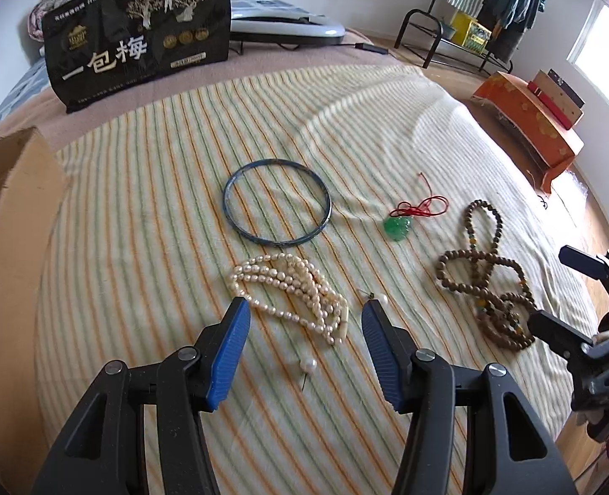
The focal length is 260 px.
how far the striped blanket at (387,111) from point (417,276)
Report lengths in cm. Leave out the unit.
18.6
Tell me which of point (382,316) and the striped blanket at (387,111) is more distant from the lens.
striped blanket at (387,111)
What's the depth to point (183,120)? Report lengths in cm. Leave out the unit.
18.7
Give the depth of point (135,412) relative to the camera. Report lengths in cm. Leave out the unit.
5.6
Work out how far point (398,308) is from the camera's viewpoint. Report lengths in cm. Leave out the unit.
14.7
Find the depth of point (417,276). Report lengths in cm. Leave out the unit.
15.9
